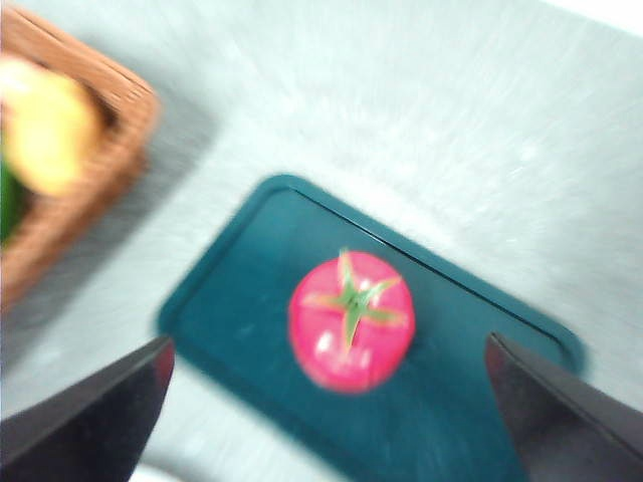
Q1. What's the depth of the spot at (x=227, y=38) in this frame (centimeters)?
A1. 41.8 cm or so.

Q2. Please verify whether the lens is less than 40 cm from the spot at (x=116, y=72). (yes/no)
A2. yes

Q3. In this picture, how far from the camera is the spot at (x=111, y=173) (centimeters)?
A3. Depth: 30.2 cm.

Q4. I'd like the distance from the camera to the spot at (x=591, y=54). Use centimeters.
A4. Close to 39.0 cm.

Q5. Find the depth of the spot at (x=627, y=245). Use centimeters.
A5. It's 32.8 cm away.

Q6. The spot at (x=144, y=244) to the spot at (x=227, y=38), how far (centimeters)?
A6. Approximately 20.7 cm.

